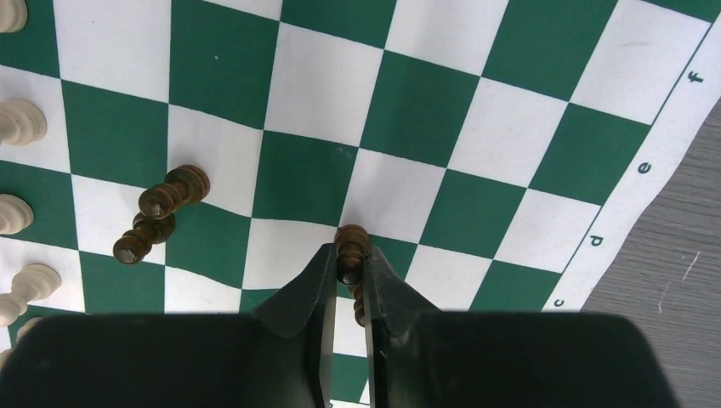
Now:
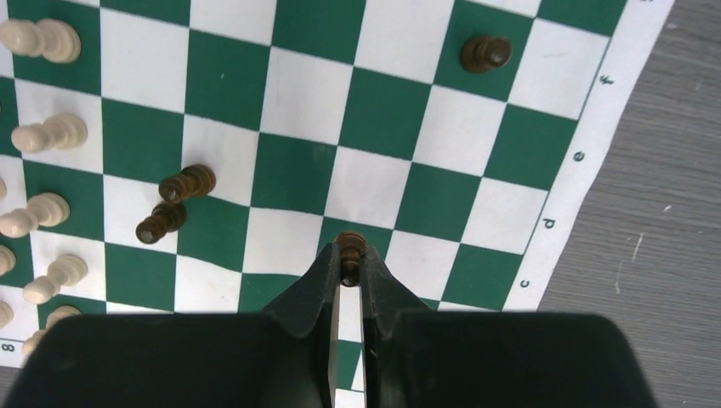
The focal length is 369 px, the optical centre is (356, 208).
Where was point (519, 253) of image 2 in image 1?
[557, 272]
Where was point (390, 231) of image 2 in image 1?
[414, 245]
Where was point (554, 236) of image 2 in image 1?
[600, 254]
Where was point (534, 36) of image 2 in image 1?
[615, 20]
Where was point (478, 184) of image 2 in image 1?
[521, 195]
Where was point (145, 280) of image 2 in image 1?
[130, 292]
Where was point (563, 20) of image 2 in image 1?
[655, 2]
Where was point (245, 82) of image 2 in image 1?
[245, 65]
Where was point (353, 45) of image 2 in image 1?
[385, 23]
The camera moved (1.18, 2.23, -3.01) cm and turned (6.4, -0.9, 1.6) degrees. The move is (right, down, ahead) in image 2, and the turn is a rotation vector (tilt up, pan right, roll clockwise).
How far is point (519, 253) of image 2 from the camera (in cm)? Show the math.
Match in image 1: (557, 272)
Lens distortion: small
Corrected for the turn = (557, 272) rotated by (-6.4, 0.9, -1.6) degrees = (572, 310)
Shift in y = 310 - 253 = 57 px
Pixels from centre = 310 - 208 = 102 px
Depth = (focal length * move down - pixels from centre * move ahead) / shift = (369 * 2.23 - 102 * (-3.01)) / 57 = (822.87 - (-307.02)) / 57 = 1129.89 / 57 = 19.8 cm
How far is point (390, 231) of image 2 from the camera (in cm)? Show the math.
Match in image 1: (414, 245)
Lens distortion: small
Corrected for the turn = (414, 245) rotated by (-6.4, 0.9, -1.6) degrees = (423, 286)
Shift in y = 286 - 231 = 55 px
Pixels from centre = 286 - 208 = 78 px
Depth = (focal length * move down - pixels from centre * move ahead) / shift = (369 * 2.23 - 78 * (-3.01)) / 55 = (822.87 - (-234.78)) / 55 = 1057.65 / 55 = 19.2 cm
